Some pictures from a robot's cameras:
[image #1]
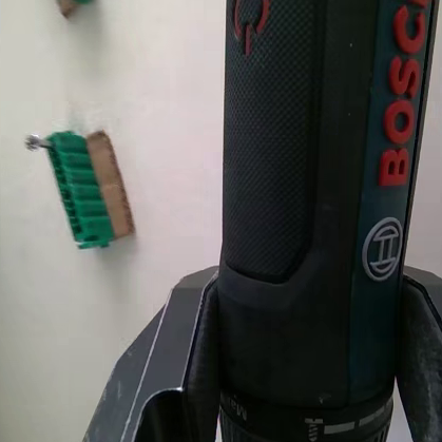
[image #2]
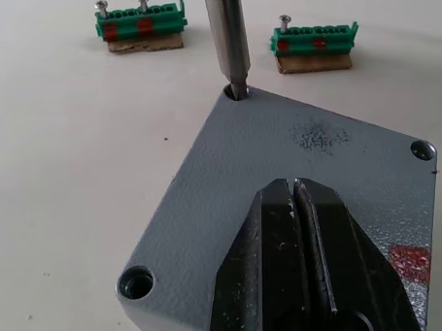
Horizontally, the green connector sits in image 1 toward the left.
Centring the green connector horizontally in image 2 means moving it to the left.
